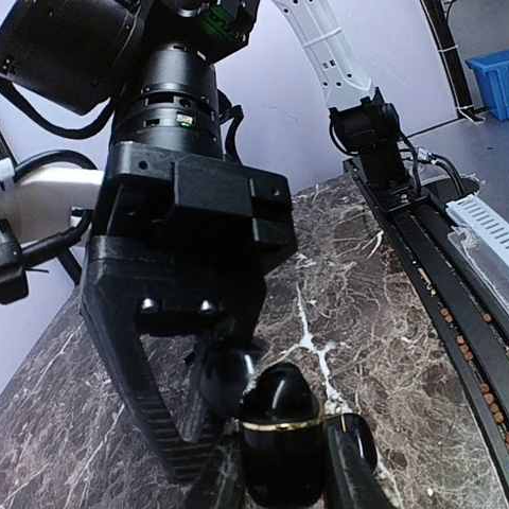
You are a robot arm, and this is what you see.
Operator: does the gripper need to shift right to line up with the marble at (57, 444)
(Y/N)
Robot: N.
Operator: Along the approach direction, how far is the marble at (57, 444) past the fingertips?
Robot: ~151 mm.
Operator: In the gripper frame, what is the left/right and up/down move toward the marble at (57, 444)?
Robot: Left 260 mm / down 250 mm.
